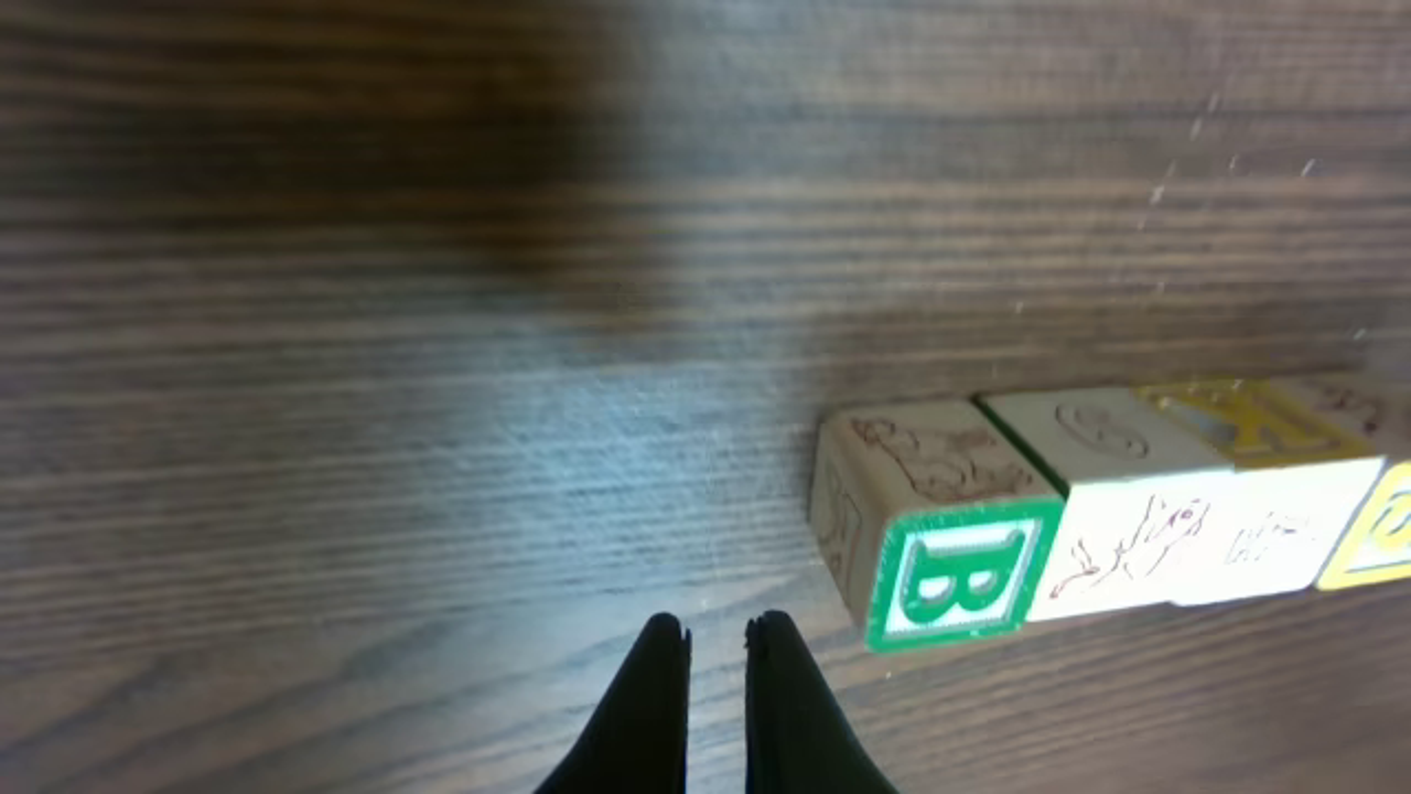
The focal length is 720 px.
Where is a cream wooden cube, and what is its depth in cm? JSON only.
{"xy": [938, 508], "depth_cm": 10.6}
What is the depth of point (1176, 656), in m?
0.19
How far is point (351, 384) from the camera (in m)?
0.11
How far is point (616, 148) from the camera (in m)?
0.10
